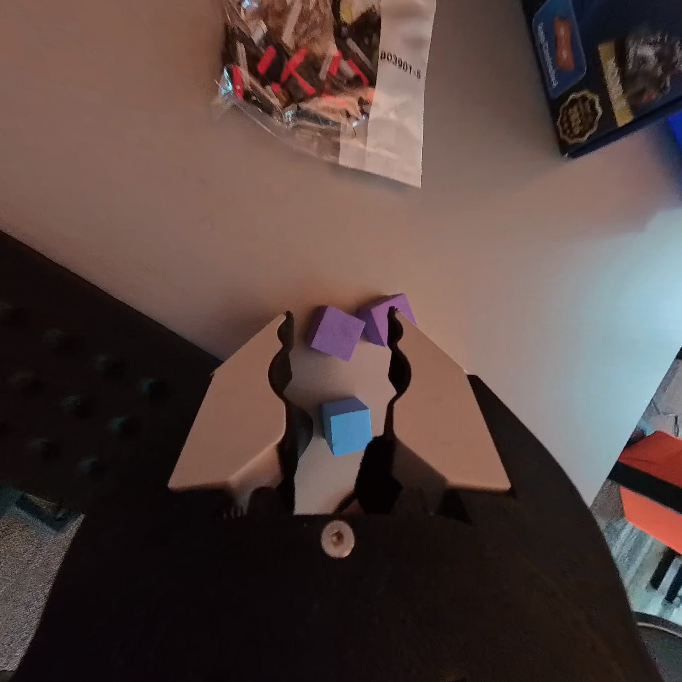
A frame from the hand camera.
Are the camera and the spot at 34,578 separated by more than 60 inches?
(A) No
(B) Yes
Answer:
A
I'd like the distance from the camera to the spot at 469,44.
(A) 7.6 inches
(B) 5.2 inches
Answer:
A
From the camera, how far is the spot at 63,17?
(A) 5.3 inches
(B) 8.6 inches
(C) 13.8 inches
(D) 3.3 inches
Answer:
A
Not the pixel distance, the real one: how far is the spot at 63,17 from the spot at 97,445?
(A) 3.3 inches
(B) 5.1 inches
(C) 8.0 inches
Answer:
C
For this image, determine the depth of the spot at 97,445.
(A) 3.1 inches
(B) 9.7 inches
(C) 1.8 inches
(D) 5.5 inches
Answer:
D
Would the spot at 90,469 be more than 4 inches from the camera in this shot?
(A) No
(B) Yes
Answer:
B
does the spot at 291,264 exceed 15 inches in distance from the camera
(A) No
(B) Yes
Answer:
A
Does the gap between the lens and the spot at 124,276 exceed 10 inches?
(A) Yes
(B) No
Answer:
B
